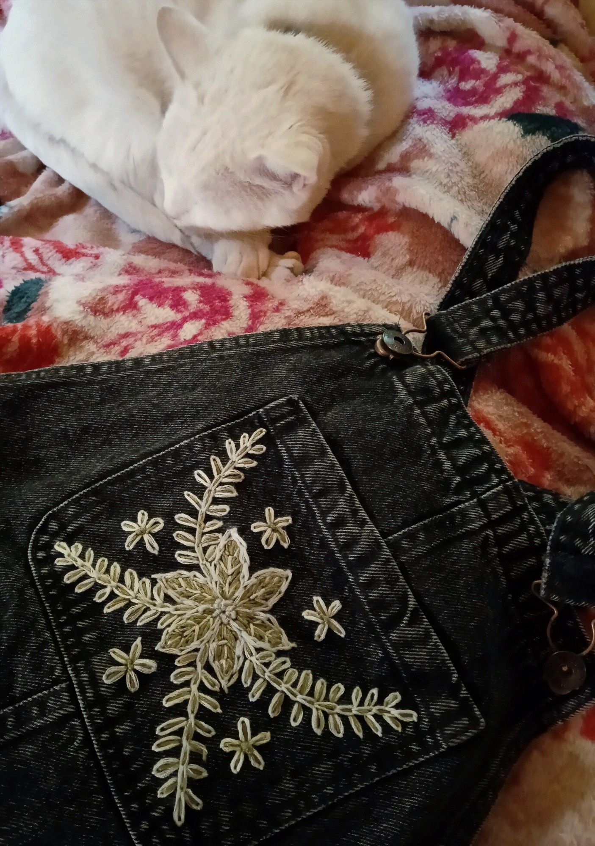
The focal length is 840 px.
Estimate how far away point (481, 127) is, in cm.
46.7
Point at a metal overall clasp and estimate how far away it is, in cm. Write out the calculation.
Position in the image: (405, 346)
Edge pixels: (376, 338), (464, 365)
Size in the image = sqrt((464 - 376)^2 + (365 - 338)^2) = 92 px
Real size ≈ 4.3 cm
Depth = focal length * real size / size in the image = 840 * 4.3 / 92 = 39.3 cm
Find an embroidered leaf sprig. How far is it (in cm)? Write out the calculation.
Position in the image: (185, 733)
Edge pixels: (176, 823), (195, 652)
Size in the image = sqrt((195 - 176)^2 + (823 - 652)^2) = 172 px
Real size ≈ 6.5 cm
Depth = focal length * real size / size in the image = 840 * 6.5 / 172 = 31.7 cm
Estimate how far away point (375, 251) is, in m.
0.465
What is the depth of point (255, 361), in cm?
38.0
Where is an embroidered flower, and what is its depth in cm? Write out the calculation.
Position in the image: (223, 608)
Edge pixels: (181, 654), (248, 557)
Size in the image = sqrt((248 - 181)^2 + (654 - 557)^2) = 118 px
Real size ≈ 4.6 cm
Depth = focal length * real size / size in the image = 840 * 4.6 / 118 = 32.7 cm
